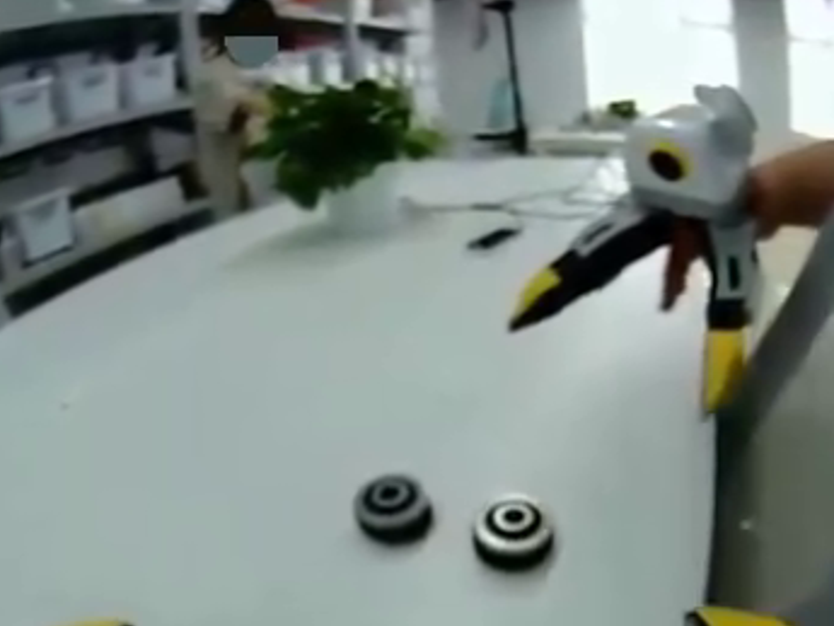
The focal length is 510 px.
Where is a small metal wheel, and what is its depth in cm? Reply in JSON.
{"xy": [392, 506], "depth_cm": 27.9}
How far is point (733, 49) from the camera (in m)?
3.10
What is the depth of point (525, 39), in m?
4.07
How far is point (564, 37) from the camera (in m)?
3.87
